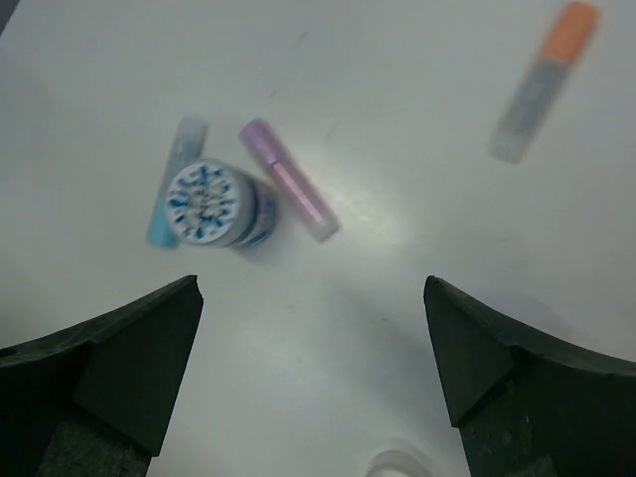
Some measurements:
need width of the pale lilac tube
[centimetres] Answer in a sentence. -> The physical width of the pale lilac tube comes out to 2.3 centimetres.
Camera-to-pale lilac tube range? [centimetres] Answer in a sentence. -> Seen from the camera, the pale lilac tube lies at a depth of 32.9 centimetres.
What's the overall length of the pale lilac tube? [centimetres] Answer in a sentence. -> Based on the photo, the length of the pale lilac tube is estimated at 11.7 centimetres.
